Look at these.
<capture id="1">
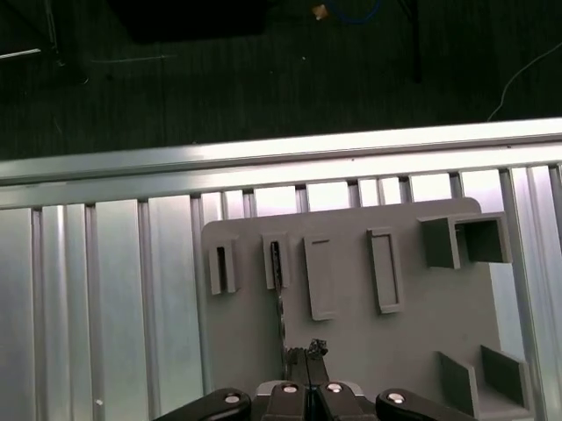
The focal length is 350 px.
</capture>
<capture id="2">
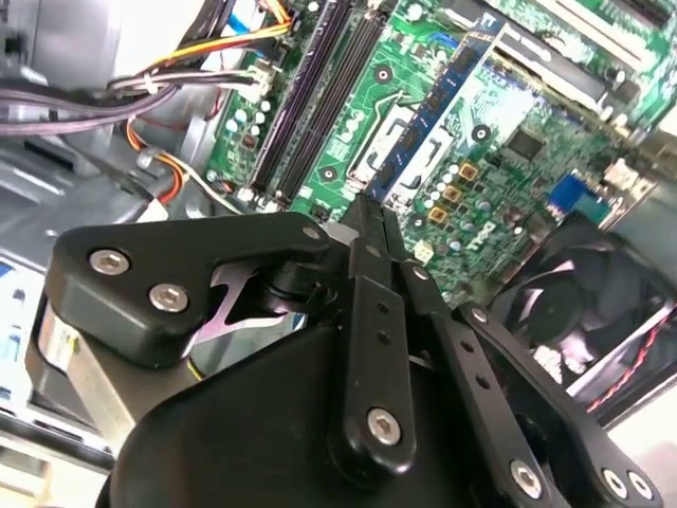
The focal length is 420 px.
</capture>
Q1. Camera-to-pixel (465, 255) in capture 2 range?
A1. 12.7 inches

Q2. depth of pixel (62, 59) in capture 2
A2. 11.5 inches

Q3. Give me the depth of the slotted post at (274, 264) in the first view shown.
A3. 9.0 inches

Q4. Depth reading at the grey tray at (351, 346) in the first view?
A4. 9.7 inches

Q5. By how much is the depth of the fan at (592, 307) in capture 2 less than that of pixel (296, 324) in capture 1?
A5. 1.7 inches

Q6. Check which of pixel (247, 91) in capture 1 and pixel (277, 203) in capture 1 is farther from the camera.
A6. pixel (247, 91) in capture 1

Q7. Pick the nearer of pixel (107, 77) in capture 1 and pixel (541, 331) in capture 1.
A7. pixel (541, 331) in capture 1

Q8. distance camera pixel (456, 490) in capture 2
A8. 2.7 inches

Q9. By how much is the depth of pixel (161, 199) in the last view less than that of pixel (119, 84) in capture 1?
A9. 31.8 inches

